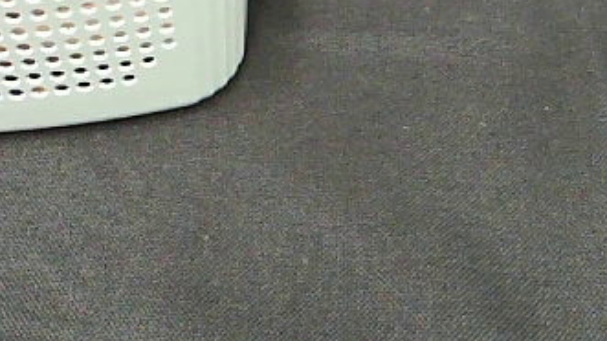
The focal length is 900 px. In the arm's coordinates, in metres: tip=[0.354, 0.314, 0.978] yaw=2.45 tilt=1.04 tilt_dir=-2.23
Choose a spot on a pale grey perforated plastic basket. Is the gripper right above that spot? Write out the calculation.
Pale grey perforated plastic basket: at (10, 35)
Going straight down, the gripper lands: below the image
Gap right in the image: about -0.111 m
Gap up in the image: about 0.204 m
Image right, in the arm's axes = (cos(yaw), sin(yaw)) = (cos(2.45), sin(2.45)) = (-0.770, 0.638)
Image up, in the arm's axes = (-sin(yaw), cos(yaw)) = (-0.638, -0.770)
Move = gap right * image right + gap up * image up = -0.111 * (-0.770, 0.638) + 0.204 * (-0.638, -0.770) = (-0.045, -0.228) m
Target = tip + move = (0.354, 0.314) + (-0.045, -0.228) = (0.309, 0.086) m
Length of the move = sqrt((-0.045)^2 + (-0.228)^2) = 0.232 m
Lined up (within 0.02 m)? 0.232 >= 0.02, so no
